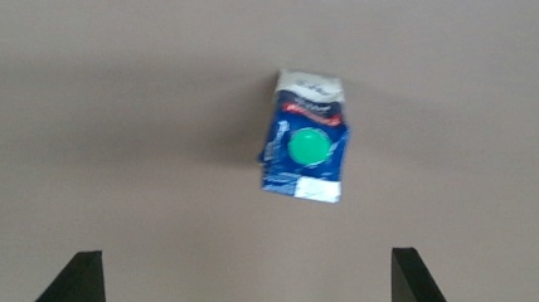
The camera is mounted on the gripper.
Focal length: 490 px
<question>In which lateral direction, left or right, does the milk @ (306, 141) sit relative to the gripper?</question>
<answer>right</answer>
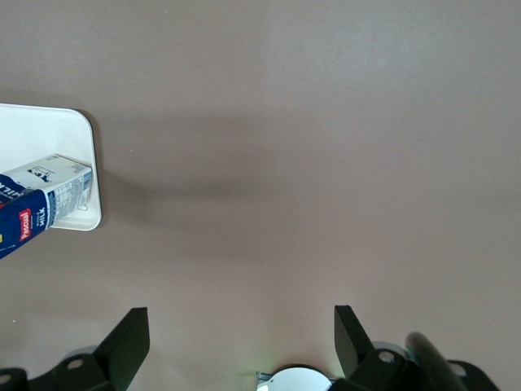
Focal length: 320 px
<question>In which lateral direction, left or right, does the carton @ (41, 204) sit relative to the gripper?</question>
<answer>left</answer>
